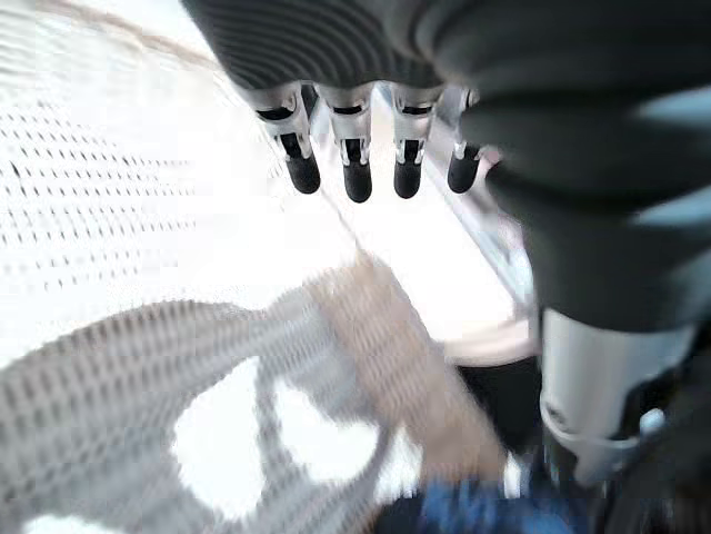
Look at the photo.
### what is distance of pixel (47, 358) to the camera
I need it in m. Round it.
0.14

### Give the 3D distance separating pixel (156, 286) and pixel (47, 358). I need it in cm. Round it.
6

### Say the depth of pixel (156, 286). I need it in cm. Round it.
19

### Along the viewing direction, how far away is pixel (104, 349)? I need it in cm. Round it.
16

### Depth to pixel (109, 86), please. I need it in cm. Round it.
21

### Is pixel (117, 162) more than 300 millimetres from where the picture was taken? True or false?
False

